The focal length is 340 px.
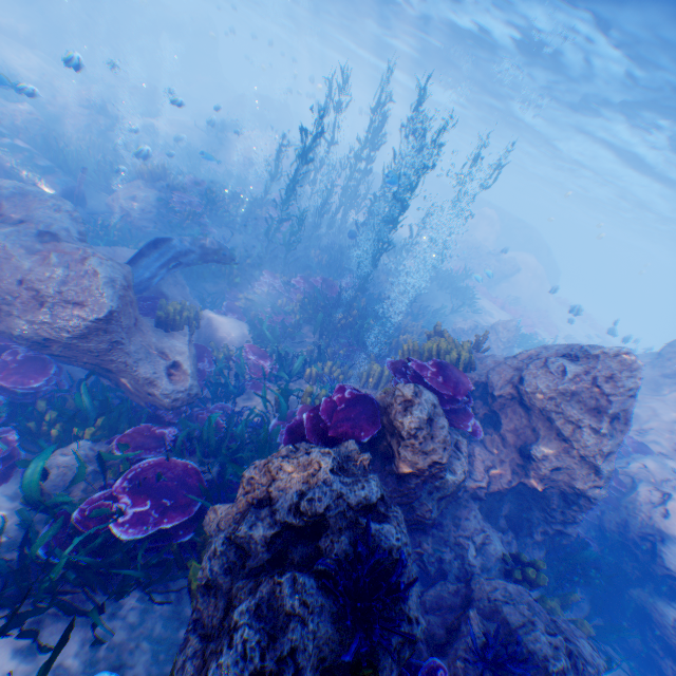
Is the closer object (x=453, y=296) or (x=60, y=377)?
(x=60, y=377)

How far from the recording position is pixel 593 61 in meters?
14.8

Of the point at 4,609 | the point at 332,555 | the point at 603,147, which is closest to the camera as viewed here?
the point at 332,555

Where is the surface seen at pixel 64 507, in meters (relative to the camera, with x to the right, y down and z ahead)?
(-3.34, 2.07, 4.14)

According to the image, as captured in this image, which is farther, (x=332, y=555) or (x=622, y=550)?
(x=622, y=550)

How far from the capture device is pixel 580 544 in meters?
7.25

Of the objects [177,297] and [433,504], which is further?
[177,297]

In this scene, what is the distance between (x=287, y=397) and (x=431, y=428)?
12.0 feet

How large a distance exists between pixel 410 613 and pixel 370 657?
435 mm

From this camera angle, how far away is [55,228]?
6910mm

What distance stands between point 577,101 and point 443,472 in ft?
81.2

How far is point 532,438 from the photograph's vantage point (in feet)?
20.6

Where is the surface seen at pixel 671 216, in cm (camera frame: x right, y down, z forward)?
(3244, -1188, 3291)

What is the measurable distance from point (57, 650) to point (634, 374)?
25.9ft

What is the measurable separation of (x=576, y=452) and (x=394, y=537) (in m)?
4.81

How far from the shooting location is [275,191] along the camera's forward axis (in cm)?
2302

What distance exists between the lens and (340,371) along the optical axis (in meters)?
9.05

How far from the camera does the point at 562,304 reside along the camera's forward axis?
1368 inches

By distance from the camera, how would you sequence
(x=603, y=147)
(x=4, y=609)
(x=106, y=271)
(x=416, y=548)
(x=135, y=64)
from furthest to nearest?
(x=135, y=64), (x=603, y=147), (x=106, y=271), (x=416, y=548), (x=4, y=609)

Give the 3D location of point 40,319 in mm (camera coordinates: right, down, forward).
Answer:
(-4849, -301, 5512)

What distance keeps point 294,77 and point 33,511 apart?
121 feet

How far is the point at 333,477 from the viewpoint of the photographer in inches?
115

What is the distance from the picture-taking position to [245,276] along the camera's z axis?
13594mm
